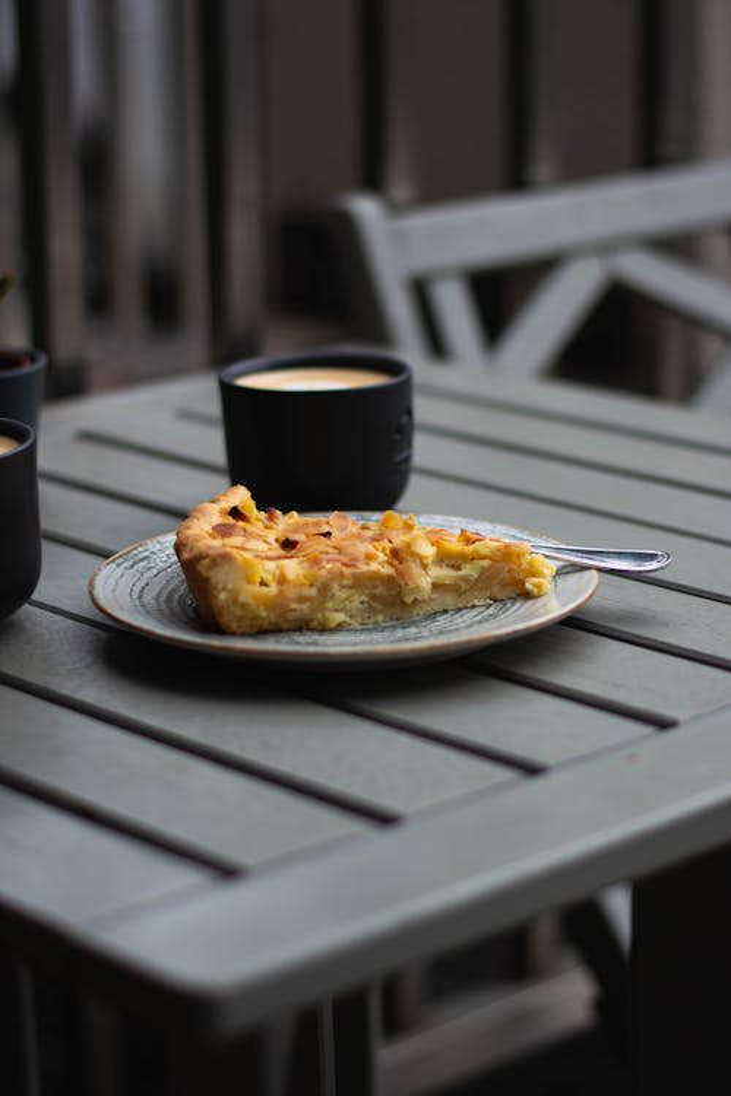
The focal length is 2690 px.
Operator: Depth reading at the ceramic plate? Roughly is fine.
Robot: Around 105 centimetres.
Operator: Depth reading at the slice of tart? Roughly is fine.
Robot: Around 107 centimetres.
Operator: Depth reading at point (569, 678)? Roughly is fine.
Robot: Around 107 centimetres.
Operator: Depth reading at the small black cup at pixel (319, 430)? Roughly is fine.
Robot: Around 123 centimetres.
Operator: Depth reading at point (348, 640)? Roughly is fine.
Robot: Around 106 centimetres.
Operator: Depth reading at point (373, 886)? Roughly is fine.
Robot: Around 90 centimetres.
Operator: From the camera, how far is point (198, 784)? Roughly is fine.
Robot: Around 98 centimetres.
